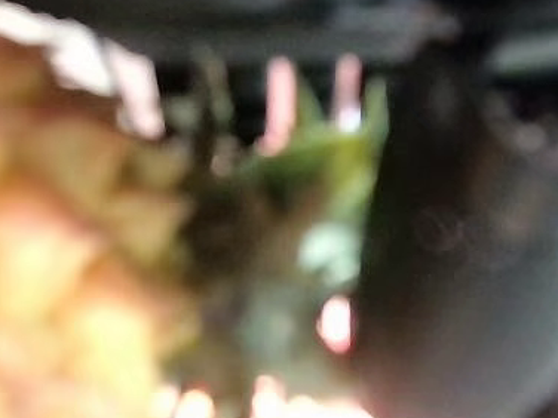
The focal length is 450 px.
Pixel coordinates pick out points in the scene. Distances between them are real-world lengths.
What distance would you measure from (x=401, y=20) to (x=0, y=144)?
0.06 m

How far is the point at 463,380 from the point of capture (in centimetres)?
7.0

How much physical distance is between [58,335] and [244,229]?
0.123ft

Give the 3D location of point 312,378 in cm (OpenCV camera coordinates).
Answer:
(0.7, 3.4, 9.1)

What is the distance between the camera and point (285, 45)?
6.3cm

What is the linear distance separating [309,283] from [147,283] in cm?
3.1

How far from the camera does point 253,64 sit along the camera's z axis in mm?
107

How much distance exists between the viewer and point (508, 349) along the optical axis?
6.3 centimetres

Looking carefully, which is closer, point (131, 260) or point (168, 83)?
point (131, 260)

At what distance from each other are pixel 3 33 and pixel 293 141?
0.179 ft

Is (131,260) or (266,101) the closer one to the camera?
(131,260)

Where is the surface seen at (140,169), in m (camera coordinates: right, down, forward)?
(-0.024, -0.007, 0.078)

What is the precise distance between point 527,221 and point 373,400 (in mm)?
48

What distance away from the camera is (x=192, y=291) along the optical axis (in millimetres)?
84

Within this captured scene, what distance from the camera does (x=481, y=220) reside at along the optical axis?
5.3cm

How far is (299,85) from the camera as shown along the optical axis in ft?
0.36

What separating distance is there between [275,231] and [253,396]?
1.31 inches

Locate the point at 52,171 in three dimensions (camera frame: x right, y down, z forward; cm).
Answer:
(-3.5, -0.6, 7.0)

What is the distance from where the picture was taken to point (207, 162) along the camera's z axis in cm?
9.6

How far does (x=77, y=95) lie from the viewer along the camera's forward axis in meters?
0.08

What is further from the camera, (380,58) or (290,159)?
(290,159)
